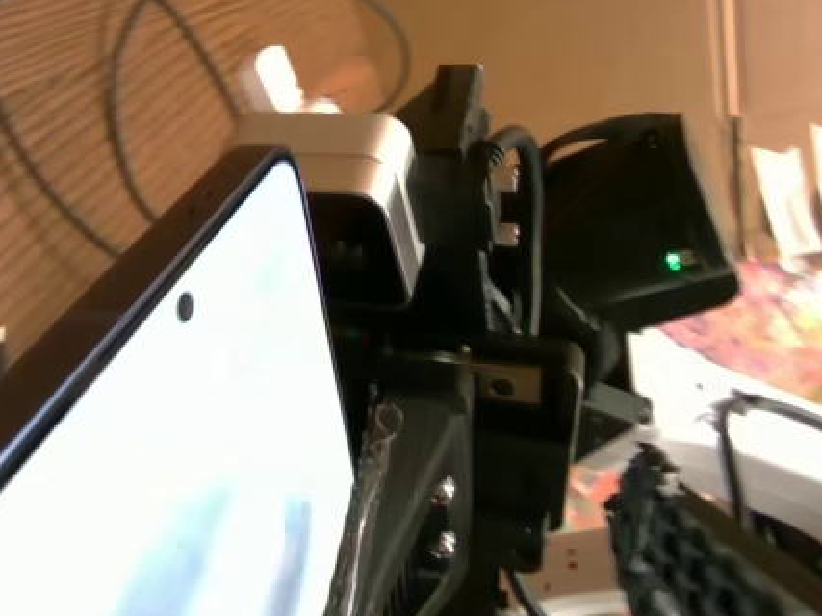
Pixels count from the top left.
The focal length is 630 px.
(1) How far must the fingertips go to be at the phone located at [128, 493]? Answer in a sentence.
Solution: The phone located at [128, 493] lies roughly 42 mm from the fingertips.
